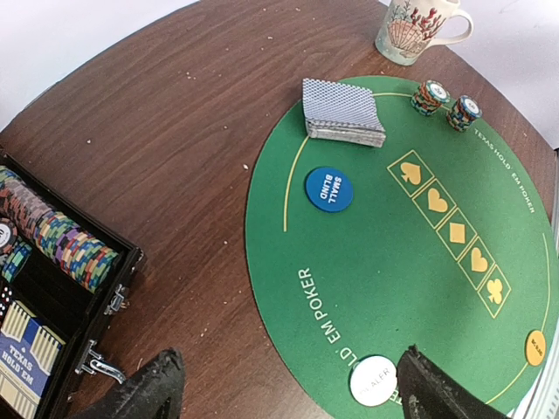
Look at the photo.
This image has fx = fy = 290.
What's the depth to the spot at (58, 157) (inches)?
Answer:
About 9.8 in from the camera.
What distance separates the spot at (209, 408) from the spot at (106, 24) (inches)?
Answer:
About 18.5 in, straight-line.
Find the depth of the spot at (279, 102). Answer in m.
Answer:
Its depth is about 0.324 m.
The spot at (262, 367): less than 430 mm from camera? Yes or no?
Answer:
yes
